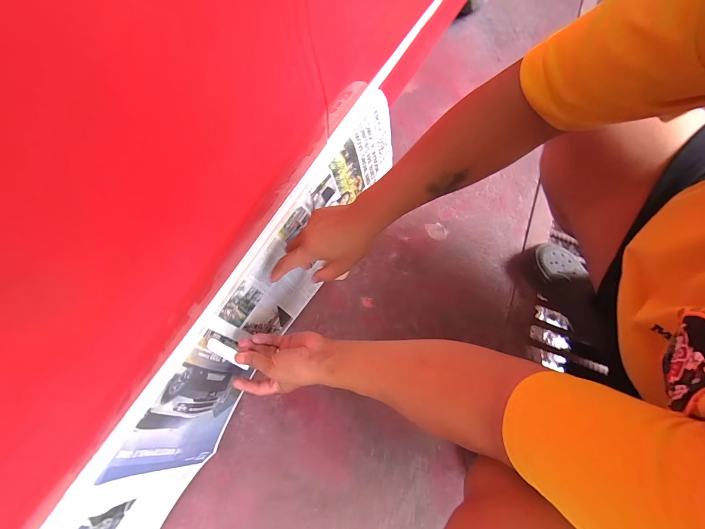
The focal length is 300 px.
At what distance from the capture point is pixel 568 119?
0.285m

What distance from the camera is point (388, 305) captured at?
0.692 m

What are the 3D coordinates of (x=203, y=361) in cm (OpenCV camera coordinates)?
(-22.6, 14.6, 45.2)

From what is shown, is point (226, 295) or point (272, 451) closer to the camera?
point (226, 295)

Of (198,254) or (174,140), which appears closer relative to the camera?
(174,140)

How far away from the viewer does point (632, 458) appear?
0.511 ft

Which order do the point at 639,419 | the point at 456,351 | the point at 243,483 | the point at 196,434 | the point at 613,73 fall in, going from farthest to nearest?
the point at 243,483 → the point at 196,434 → the point at 456,351 → the point at 613,73 → the point at 639,419

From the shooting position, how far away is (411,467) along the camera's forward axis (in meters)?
0.566

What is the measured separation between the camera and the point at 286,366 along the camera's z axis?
15.98 inches

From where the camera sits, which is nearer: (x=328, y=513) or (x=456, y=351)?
(x=456, y=351)

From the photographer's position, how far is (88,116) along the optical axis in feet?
1.542

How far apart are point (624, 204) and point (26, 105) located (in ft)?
2.827

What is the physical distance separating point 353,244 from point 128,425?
38.6cm

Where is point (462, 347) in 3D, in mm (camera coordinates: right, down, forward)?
(121, 92, 330)

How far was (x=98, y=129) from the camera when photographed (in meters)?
0.484

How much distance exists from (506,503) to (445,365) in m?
0.117

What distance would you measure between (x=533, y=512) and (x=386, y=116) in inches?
26.38

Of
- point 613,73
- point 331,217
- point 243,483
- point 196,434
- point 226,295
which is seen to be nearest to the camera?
point 613,73

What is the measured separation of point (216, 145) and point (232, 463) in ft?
1.992

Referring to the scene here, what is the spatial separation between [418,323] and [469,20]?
111.3 centimetres

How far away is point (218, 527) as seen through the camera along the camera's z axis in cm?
53.9

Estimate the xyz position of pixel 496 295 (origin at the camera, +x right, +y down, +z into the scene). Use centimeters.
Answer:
(33.5, 7.3, 69.4)

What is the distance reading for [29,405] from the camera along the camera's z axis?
50.3 cm
